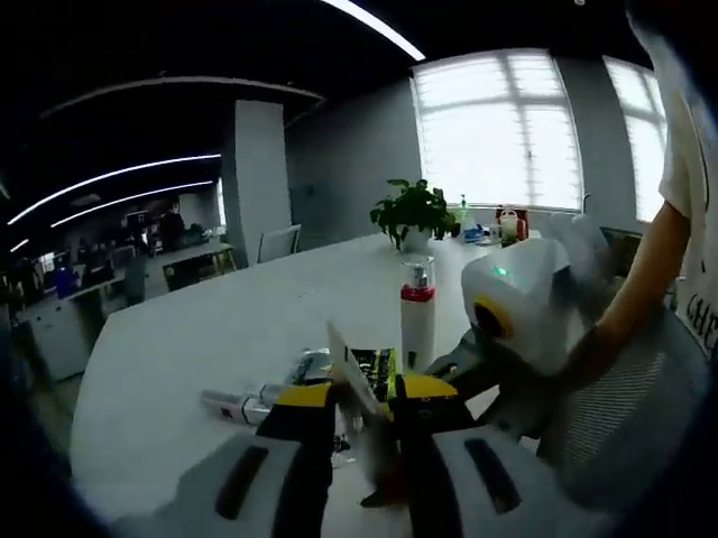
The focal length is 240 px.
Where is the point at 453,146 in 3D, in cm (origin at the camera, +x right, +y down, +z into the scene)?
(95.9, -132.1, 219.3)

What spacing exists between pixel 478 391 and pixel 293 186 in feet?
13.404

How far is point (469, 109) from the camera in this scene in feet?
6.355

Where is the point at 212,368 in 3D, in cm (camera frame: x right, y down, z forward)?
(-27.0, 17.6, 33.3)

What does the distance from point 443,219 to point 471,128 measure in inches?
71.21

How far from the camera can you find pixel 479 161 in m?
2.075

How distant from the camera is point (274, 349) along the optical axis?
39.8cm

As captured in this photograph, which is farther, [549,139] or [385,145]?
[385,145]

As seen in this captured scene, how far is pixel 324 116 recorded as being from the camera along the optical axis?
9.861 feet

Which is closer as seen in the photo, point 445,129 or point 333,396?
point 333,396

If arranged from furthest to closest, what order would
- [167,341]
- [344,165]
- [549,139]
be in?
[344,165] → [549,139] → [167,341]

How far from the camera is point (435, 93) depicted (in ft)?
6.854

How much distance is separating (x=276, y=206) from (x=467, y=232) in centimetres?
242.3

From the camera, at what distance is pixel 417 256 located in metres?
0.981

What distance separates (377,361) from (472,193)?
2.378 metres

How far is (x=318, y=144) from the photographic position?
320.4 cm

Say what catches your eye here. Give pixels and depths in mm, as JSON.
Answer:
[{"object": "white table", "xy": [224, 336], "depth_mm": 440}]

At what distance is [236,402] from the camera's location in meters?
0.229
